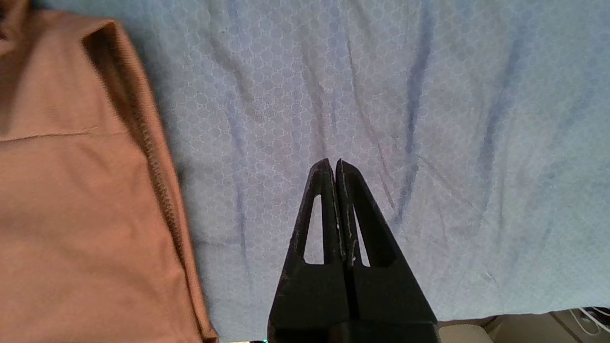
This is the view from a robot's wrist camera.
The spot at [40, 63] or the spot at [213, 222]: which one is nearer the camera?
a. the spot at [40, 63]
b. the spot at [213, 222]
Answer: a. the spot at [40, 63]
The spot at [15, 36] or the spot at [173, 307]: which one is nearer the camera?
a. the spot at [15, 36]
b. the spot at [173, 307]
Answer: a. the spot at [15, 36]
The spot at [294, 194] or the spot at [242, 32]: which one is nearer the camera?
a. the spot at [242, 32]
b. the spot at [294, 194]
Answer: a. the spot at [242, 32]
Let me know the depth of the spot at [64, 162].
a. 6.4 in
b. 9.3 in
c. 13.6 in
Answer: a. 6.4 in
